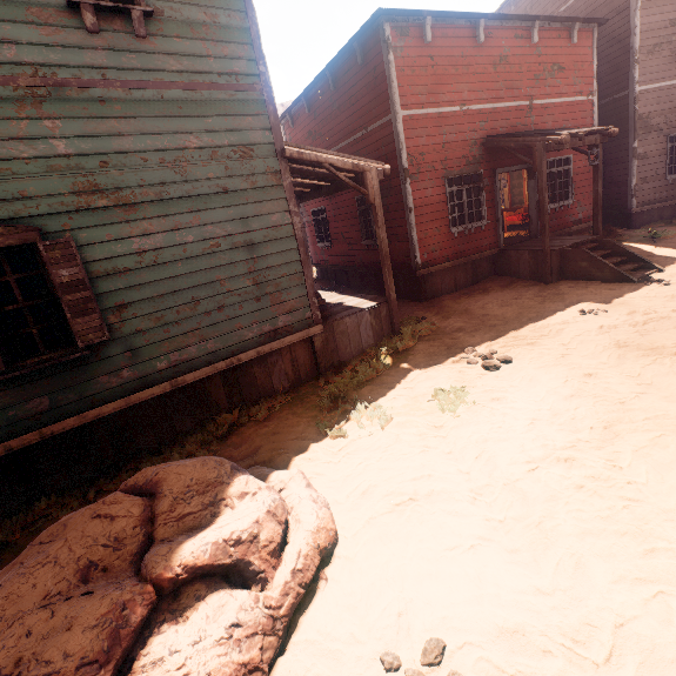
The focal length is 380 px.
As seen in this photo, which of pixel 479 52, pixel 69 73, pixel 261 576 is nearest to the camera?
pixel 261 576

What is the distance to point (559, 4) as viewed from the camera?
1463 centimetres

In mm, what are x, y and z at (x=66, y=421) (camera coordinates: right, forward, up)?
(-3521, 4984, -1068)

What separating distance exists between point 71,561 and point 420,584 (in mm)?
2629

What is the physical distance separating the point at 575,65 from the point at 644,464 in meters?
13.3

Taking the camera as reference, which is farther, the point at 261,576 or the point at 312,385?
the point at 312,385

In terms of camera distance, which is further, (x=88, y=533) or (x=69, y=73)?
(x=69, y=73)

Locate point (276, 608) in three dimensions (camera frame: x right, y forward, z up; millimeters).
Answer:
(-452, 2890, -2001)

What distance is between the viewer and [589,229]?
12.9 meters

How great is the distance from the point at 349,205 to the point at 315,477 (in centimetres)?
1015

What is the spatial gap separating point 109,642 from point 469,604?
2.39 meters

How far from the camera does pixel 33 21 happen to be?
425 cm

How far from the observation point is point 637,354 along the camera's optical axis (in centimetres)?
559

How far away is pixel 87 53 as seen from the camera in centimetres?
457

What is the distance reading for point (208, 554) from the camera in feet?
9.40

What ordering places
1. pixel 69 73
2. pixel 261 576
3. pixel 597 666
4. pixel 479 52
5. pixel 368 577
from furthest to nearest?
pixel 479 52, pixel 69 73, pixel 368 577, pixel 261 576, pixel 597 666

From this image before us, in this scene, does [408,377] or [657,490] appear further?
[408,377]

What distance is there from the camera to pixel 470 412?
521cm

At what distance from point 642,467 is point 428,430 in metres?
2.22

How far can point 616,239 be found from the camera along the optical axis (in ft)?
41.1

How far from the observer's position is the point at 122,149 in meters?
4.93

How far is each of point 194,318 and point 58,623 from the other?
4049 millimetres

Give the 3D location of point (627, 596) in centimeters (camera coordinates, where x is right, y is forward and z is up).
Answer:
(203, 268, -180)
